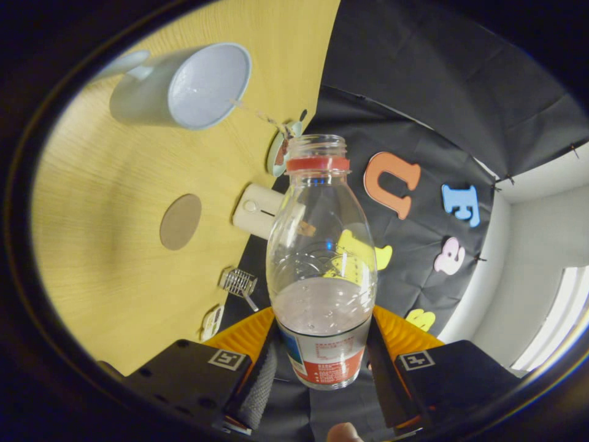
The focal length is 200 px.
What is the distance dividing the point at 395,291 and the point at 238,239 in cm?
83.9

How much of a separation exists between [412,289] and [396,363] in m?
1.113

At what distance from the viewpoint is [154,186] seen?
8.27 inches

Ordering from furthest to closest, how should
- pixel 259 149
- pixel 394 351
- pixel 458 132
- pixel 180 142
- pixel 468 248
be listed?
pixel 468 248
pixel 458 132
pixel 259 149
pixel 180 142
pixel 394 351

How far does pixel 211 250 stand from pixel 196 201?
17.8cm

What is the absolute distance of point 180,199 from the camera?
278mm

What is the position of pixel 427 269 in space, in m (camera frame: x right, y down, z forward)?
(0.743, 0.317, 0.929)

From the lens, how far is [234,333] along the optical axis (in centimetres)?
9.6

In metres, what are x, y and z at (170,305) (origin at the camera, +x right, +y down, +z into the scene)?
(-0.257, 0.185, 0.313)

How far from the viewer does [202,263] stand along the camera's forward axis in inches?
16.87

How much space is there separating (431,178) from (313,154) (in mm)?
1172

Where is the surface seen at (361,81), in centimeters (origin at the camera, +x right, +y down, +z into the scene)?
(29.5, -81.5, 73.0)

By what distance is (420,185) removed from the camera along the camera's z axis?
3.056ft

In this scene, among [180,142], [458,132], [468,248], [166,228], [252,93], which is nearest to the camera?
[180,142]

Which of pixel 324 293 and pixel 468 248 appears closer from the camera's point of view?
pixel 324 293

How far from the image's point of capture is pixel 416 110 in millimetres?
792

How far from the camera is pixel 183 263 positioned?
339 mm

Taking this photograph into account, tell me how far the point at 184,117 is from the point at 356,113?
1.062 m

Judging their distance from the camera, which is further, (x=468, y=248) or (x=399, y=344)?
(x=468, y=248)

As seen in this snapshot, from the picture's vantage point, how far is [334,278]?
9.0 cm

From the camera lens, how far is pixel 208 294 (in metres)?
0.502

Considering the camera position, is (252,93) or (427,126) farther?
(427,126)

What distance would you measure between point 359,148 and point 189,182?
2.734 feet
